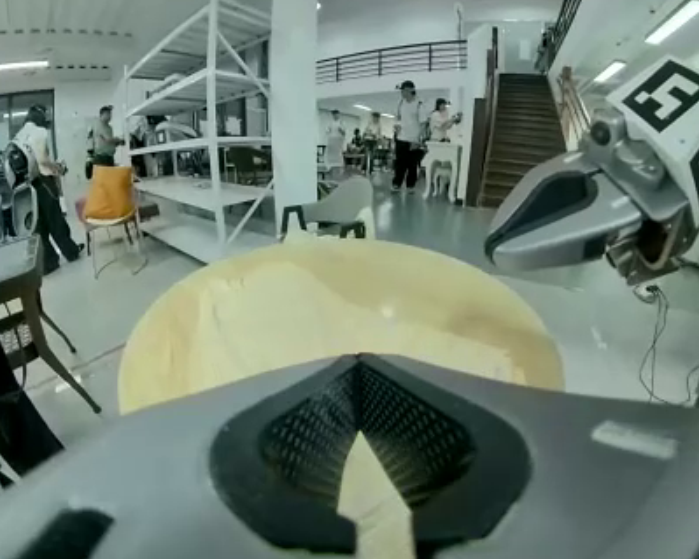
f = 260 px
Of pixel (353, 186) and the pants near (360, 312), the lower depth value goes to the pants near (360, 312).
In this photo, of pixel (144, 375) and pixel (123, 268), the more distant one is pixel (123, 268).
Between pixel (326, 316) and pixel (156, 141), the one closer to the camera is pixel (326, 316).
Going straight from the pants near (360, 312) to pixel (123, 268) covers 8.5 feet.
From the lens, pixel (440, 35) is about 15.6 feet away.
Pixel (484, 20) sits 13.9 feet from the camera.
